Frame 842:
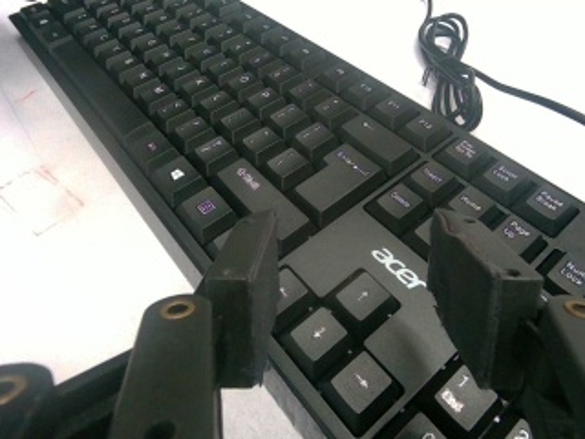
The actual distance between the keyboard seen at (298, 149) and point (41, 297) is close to 119 mm.
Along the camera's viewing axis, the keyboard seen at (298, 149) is 175 mm out.
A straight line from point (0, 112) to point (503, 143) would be 281 mm long.
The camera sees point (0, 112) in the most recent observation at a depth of 240 mm.
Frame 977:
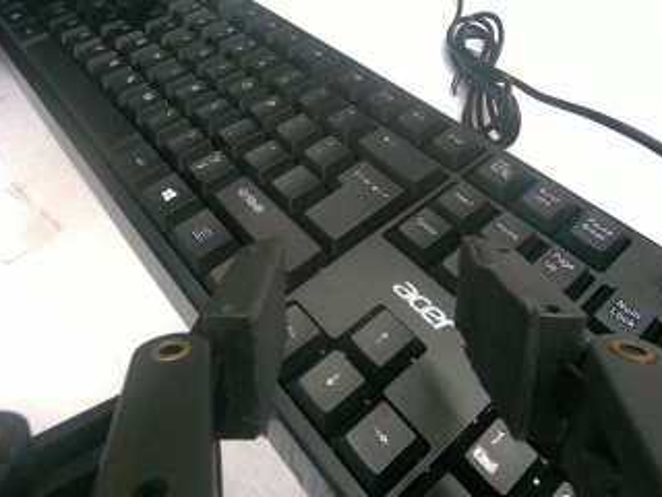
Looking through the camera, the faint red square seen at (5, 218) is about 184 mm away.
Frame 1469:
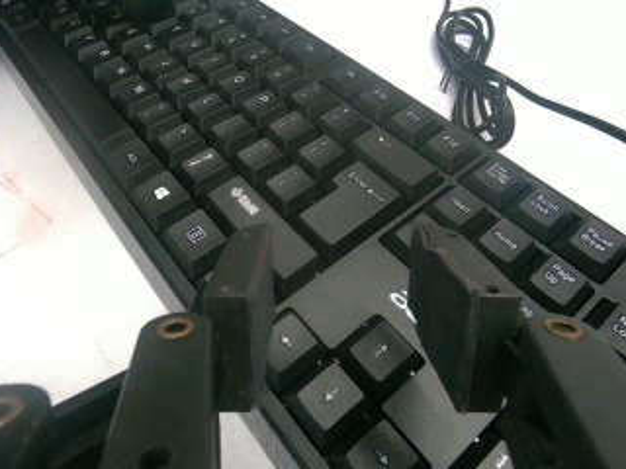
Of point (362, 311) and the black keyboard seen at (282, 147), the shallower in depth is point (362, 311).
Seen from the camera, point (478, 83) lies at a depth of 203 mm.
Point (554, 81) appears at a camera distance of 232 mm.
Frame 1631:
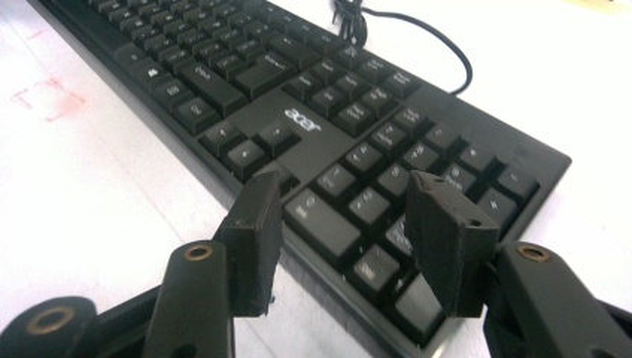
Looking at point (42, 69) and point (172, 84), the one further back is point (42, 69).
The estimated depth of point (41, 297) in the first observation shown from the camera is 161 mm.
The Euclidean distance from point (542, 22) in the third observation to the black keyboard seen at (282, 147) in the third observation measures 212 mm.
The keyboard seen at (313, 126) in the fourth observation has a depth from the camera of 170 mm.
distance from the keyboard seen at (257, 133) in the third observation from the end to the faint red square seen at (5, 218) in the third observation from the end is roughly 110 mm
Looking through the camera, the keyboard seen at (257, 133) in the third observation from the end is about 181 mm away.
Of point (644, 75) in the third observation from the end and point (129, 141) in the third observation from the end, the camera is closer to point (129, 141) in the third observation from the end.
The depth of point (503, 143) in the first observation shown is 197 mm.
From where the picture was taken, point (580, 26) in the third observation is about 266 mm away.
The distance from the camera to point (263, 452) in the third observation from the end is 128 mm.
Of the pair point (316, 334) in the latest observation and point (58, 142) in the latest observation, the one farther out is point (58, 142) in the latest observation.
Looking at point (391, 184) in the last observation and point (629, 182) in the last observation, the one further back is point (629, 182) in the last observation.
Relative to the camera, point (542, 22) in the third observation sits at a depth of 268 mm.
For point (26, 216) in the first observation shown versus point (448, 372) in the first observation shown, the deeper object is point (26, 216) in the first observation shown.
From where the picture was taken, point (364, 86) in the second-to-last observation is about 188 mm away.
